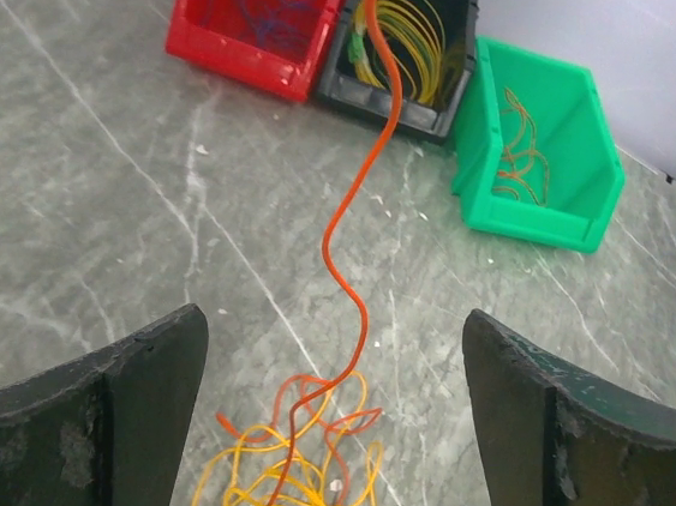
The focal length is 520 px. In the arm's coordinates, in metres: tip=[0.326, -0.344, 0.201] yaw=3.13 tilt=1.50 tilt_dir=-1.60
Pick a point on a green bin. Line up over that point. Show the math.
Green bin: at (551, 84)
Where the gripper would land: (255, 468)
Error right in the image ≈ 0.232 m
Error up in the image ≈ 0.350 m
Image right, in the arm's axes = (cos(yaw), sin(yaw)) = (cos(3.13), sin(3.13)) = (-1.000, 0.012)
Image up, in the arm's axes = (-sin(yaw), cos(yaw)) = (-0.012, -1.000)
Move = error right × image right + error up × image up = 0.232 × (-1.000, 0.012) + 0.350 × (-0.012, -1.000) = (-0.236, -0.347) m
Target = tip + move = (0.326, -0.344) + (-0.236, -0.347) = (0.090, -0.691) m
Distance to move = √((-0.236)² + (-0.347)²) = 0.420 m
Already lined up (within 0.02 m)? 0.420 ≥ 0.02, so no
